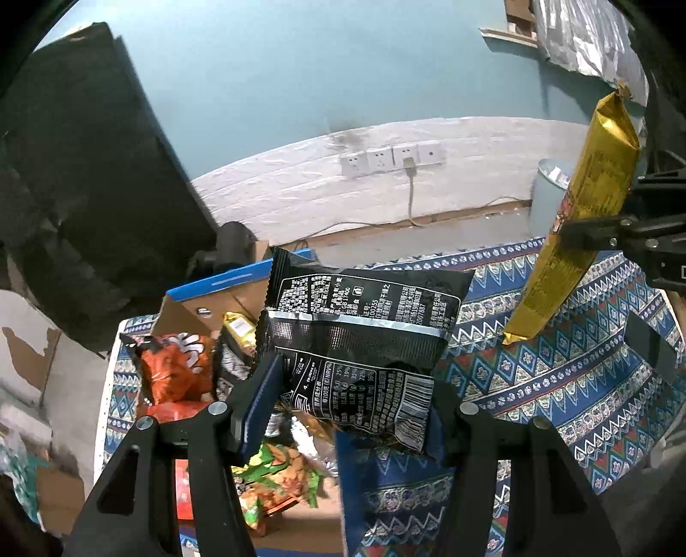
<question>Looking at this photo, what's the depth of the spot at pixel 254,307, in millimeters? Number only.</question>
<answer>360</answer>
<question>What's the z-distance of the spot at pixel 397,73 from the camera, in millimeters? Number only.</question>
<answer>544</answer>
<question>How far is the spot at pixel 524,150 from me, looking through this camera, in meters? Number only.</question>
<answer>0.705</answer>
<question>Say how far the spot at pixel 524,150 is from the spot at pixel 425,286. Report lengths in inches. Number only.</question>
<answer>40.2</answer>
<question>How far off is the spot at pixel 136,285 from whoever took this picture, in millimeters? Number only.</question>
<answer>509</answer>
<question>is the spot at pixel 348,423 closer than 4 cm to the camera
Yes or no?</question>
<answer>no</answer>
